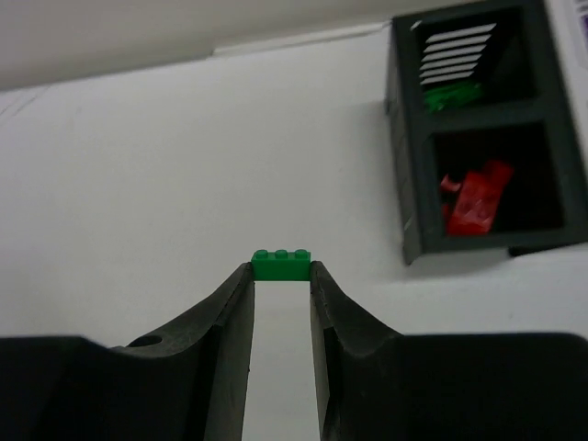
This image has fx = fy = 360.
Let me know the length of the small square teal plastic brick.
2.2 centimeters.
narrower than 3 centimeters, the small square teal plastic brick?
A: No
B: Yes
B
What distance separates the small square teal plastic brick from the camera?
A: 28.7 centimeters
B: 14.2 centimeters
B
